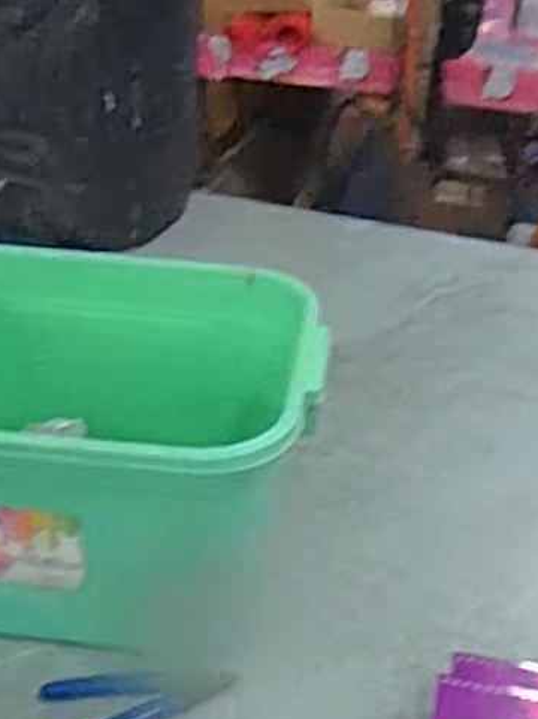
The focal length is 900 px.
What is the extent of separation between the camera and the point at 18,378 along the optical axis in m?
0.749

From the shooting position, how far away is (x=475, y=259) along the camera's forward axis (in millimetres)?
1163

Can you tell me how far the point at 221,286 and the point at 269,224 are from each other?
0.643m

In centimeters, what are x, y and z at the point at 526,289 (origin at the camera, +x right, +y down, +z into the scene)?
(30.6, -8.0, 108.5)

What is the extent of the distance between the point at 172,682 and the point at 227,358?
10.45 inches

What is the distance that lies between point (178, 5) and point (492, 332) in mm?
557

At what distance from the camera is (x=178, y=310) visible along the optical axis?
71.9 centimetres

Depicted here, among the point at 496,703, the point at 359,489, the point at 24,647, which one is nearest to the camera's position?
the point at 496,703

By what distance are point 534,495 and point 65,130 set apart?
2.238 ft

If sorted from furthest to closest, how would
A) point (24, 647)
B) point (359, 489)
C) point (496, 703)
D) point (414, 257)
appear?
point (414, 257)
point (359, 489)
point (24, 647)
point (496, 703)

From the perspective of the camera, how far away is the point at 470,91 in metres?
2.160

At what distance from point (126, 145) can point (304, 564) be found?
2.075ft

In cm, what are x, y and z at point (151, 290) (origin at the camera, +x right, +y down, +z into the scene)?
(-9.2, -5.2, 71.0)

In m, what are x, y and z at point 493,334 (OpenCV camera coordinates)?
(0.251, -0.026, 1.013)

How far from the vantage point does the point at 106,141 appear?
1092 millimetres

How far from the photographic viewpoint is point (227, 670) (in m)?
0.600

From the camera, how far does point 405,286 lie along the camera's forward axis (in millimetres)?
1098

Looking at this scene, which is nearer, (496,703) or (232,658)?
(496,703)

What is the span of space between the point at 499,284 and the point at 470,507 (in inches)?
16.60

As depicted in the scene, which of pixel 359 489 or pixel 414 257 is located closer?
pixel 359 489

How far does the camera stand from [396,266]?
3.744 ft

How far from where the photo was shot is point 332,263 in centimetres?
115.4
